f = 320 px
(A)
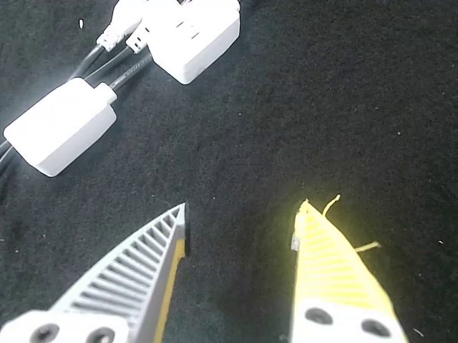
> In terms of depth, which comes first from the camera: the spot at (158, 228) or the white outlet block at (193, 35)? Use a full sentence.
Between the spot at (158, 228) and the white outlet block at (193, 35), the one more in the foreground is the spot at (158, 228).
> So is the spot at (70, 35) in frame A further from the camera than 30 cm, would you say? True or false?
false
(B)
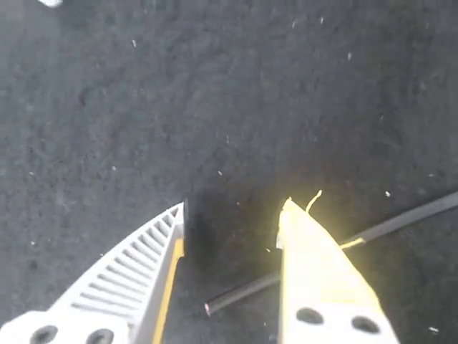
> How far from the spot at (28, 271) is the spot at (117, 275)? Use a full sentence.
The direct distance between the spot at (117, 275) and the spot at (28, 271) works out to 6.9 cm.
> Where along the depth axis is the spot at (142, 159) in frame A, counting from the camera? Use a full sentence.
Relative to the camera, the spot at (142, 159) in frame A sits at a depth of 17.7 cm.
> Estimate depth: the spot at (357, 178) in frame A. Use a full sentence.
The depth at the spot at (357, 178) in frame A is 16.2 cm.
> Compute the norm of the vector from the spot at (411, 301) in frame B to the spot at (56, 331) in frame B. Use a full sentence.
Going straight from the spot at (411, 301) in frame B to the spot at (56, 331) in frame B covers 12.8 cm.
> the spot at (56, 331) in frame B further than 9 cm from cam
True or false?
false
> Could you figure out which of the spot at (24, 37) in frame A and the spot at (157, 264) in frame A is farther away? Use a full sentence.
Of the two, the spot at (24, 37) in frame A and the spot at (157, 264) in frame A, the farther is the spot at (24, 37) in frame A.
